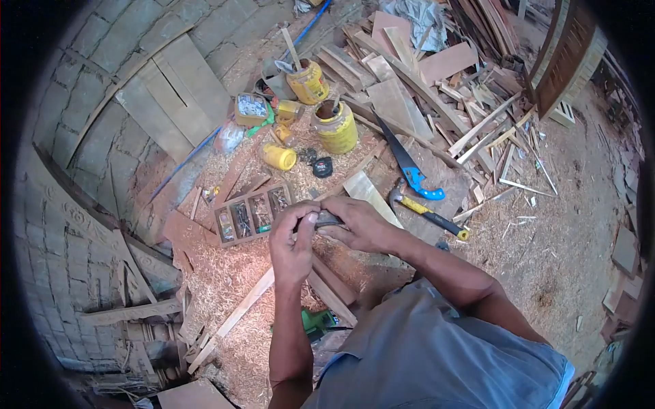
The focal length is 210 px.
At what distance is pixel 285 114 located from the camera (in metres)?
0.87

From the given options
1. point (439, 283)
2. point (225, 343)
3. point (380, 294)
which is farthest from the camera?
point (225, 343)

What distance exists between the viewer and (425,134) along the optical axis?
40.46 inches

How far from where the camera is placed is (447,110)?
0.95 metres

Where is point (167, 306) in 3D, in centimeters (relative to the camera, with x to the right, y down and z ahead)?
(-110.4, 64.6, 94.2)

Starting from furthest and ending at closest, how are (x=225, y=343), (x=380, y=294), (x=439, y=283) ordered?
(x=225, y=343) > (x=380, y=294) > (x=439, y=283)

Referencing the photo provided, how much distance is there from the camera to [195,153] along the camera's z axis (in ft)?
2.99

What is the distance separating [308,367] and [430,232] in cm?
58.7

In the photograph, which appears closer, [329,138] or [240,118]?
[329,138]

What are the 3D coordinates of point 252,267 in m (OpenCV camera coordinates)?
(-0.337, 0.240, 0.796)

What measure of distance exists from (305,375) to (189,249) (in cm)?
87.4

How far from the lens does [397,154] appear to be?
738 millimetres

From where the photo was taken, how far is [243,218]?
0.81 metres

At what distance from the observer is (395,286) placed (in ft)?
2.25

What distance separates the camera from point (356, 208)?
34.8 centimetres

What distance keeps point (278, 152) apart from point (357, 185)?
13.02 inches

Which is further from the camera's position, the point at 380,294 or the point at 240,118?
the point at 240,118

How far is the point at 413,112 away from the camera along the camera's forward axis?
1022 mm

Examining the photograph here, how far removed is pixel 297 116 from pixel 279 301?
2.734 feet

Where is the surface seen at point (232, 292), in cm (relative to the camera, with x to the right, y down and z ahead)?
(-43.7, 36.0, 77.8)

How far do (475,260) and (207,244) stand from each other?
162.6cm

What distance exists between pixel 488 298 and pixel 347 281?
513 mm

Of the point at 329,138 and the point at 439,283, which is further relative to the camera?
the point at 329,138
